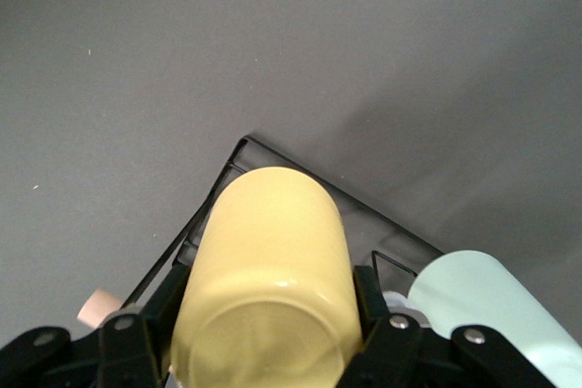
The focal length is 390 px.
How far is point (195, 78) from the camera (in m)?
0.316
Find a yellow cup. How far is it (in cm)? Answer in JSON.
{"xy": [268, 320], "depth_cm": 10.6}
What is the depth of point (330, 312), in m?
0.106
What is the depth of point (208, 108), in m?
0.320
